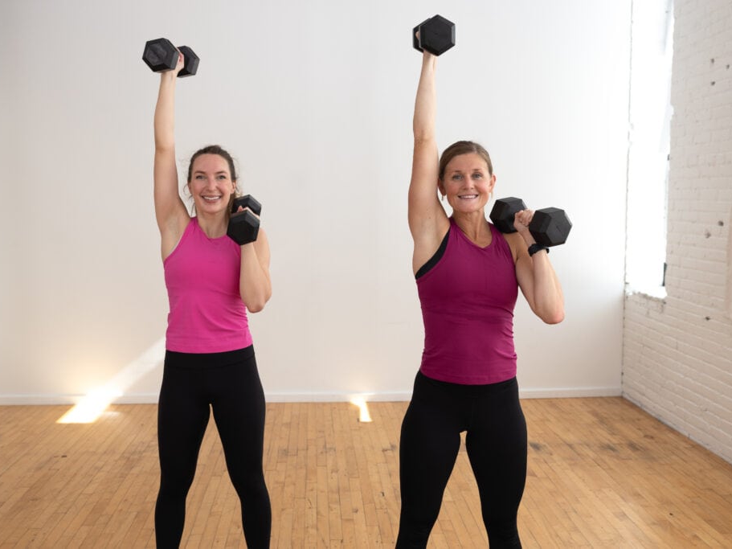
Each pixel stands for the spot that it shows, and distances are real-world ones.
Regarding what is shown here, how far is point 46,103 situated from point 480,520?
362 centimetres

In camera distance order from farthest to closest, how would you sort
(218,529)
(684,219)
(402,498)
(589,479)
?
(684,219)
(589,479)
(218,529)
(402,498)

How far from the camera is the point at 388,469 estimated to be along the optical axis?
138 inches

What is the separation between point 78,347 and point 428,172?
3485 mm

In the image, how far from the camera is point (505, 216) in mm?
1942

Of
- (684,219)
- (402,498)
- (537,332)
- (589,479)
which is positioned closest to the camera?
(402,498)

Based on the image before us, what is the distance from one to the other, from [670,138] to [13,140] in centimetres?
408

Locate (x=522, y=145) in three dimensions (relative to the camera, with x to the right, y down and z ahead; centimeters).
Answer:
(103, -85, 461)

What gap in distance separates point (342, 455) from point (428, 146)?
2.24 meters

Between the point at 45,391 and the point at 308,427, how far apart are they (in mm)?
1846

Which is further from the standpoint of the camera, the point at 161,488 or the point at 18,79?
the point at 18,79

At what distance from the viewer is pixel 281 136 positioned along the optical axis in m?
4.53

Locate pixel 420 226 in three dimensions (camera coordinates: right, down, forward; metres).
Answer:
(0.15, -0.13, 1.88)

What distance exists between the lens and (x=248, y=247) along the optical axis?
2.11 m

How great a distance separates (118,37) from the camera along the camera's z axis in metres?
4.41

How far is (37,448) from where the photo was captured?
3.79 m

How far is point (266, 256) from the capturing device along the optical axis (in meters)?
2.23

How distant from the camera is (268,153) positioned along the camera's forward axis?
4.53 metres

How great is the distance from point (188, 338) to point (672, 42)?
12.3 feet

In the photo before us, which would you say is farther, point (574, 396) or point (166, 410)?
point (574, 396)

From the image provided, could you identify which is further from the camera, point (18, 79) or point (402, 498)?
point (18, 79)

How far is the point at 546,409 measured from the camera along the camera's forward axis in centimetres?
450

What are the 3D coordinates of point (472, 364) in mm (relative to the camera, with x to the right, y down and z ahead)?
(280, 236, 1834)
